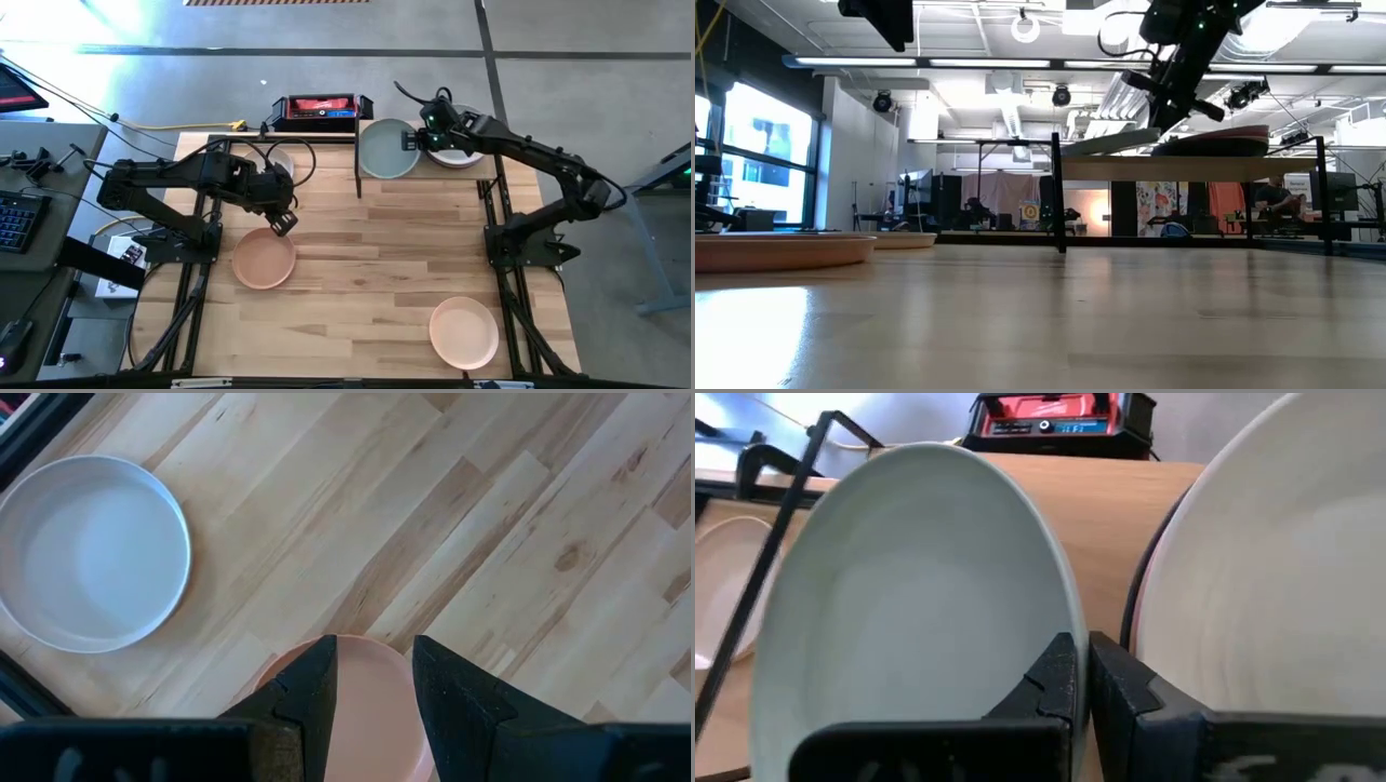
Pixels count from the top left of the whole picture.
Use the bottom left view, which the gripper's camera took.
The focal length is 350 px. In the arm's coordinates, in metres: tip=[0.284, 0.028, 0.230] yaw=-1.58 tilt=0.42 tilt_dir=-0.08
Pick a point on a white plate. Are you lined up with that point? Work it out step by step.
White plate: pixel (92, 551)
Going straight down, the gripper lands at: (351, 627)
Offset right in the image ≈ -0.257 m
Offset up in the image ≈ 0.076 m
Image right, in the arm's axes = (cos(yaw), sin(yaw)) = (cos(-1.58), sin(-1.58)) = (-0.009, -1.000)
Image up, in the arm's axes = (-sin(yaw), cos(yaw)) = (1.000, -0.009)
Move = offset right · image right + offset up · image up = -0.257 · (-0.009, -1.000) + 0.076 · (1.000, -0.009) = (0.078, 0.256) m
Goal = tip + move = (0.284, 0.028) + (0.078, 0.256) = (0.362, 0.284) m
Distance to move = √(0.078² + 0.256²) = 0.268 m
Lined up (within 0.02 m)? 0.268 ≥ 0.02, so no
